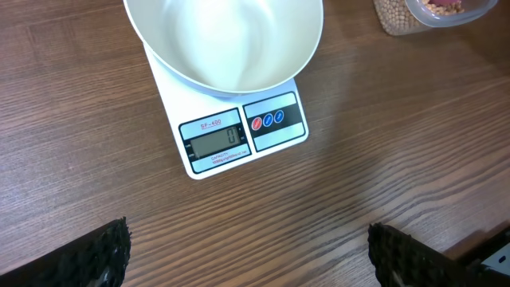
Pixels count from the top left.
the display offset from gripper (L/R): left 4 cm
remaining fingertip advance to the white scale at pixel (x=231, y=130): 19 cm
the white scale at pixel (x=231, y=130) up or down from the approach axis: down
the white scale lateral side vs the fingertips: left
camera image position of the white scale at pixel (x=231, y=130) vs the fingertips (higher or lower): higher
